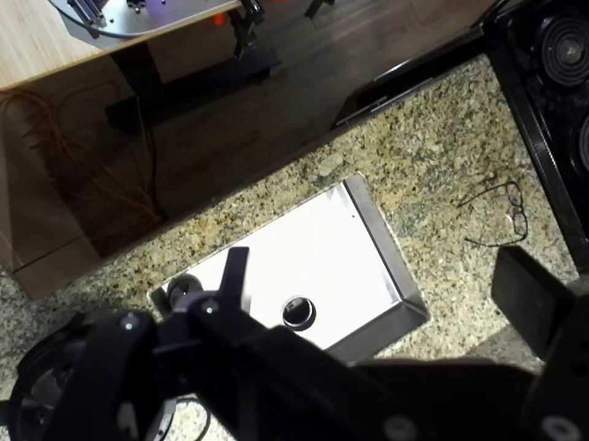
Input: How far apart, point to point, are point (x=264, y=251) and point (x=195, y=27)? (Unit: centimetres)
Output: 98.3 cm.
Input: How far apart, point to point, are point (x=232, y=92) and point (x=424, y=402)? (Unit: centimetres)
Output: 173.1 cm.
Input: How far apart, point to point, are point (x=561, y=295) and point (x=280, y=323)? (Unit: centimetres)
Output: 104.8 cm.
Input: which of point (x=232, y=92) and point (x=564, y=329) does the camera see from farther away
Output: Point (x=232, y=92).
Input: Tell me how far into the scene point (x=264, y=251) sits, measured from the camera. (Unit: centimetres)
Output: 111.1 cm.
Input: Which is nearer to the camera, would you say: point (x=195, y=27) or point (x=280, y=323)?
Output: Point (x=280, y=323).
